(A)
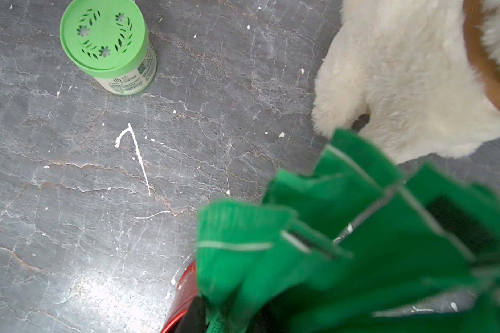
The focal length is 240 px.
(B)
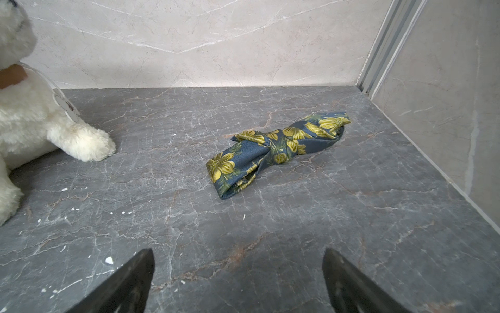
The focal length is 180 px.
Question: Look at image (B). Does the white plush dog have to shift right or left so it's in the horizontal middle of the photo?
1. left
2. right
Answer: 2

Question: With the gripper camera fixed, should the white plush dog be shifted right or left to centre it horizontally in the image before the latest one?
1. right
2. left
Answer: 2

